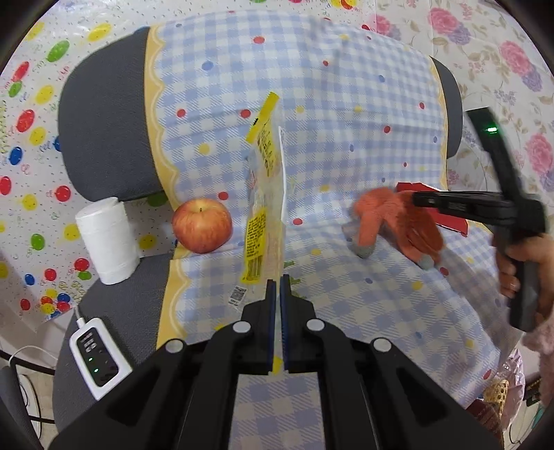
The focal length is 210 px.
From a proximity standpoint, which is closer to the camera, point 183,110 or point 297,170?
point 183,110

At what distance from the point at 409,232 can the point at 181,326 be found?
0.956 ft

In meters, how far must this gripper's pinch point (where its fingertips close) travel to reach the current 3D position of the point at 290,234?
0.173

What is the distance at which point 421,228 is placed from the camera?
22.7 cm

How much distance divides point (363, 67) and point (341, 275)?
12.94 inches

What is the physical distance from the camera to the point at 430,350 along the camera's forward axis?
13.5cm

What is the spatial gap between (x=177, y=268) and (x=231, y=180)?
0.142m

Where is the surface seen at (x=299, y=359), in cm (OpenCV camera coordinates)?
(0.8, 4.3, 6.4)

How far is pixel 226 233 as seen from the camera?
280 millimetres

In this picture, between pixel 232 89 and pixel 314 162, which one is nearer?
pixel 232 89

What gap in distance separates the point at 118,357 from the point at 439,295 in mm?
343

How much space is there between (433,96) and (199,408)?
55.6cm

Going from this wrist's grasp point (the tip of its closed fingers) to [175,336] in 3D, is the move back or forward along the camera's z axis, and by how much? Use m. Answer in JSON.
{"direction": "forward", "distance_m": 0.050}

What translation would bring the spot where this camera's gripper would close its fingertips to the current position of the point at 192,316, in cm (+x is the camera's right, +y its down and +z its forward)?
(-8.8, 5.3, 7.1)

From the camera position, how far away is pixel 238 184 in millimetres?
295

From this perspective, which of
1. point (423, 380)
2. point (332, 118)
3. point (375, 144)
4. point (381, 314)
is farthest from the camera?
point (375, 144)

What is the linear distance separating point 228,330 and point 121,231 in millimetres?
237

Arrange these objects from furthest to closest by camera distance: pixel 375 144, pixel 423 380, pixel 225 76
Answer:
pixel 375 144 → pixel 225 76 → pixel 423 380

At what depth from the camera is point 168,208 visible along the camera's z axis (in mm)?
429

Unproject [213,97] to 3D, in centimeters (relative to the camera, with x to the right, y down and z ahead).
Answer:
(-7.9, -17.0, 21.9)

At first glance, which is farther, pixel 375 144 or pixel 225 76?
pixel 375 144

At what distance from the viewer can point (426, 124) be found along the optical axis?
1.035 ft

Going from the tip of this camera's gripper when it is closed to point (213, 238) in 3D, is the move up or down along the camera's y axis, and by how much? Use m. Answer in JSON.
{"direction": "up", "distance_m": 0.029}

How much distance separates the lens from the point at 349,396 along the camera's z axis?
4.2 centimetres

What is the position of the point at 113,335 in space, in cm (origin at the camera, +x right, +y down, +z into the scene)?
(-18.4, 11.5, 16.9)

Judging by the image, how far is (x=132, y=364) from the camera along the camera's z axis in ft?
0.482

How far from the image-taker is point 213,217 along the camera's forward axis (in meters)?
0.264
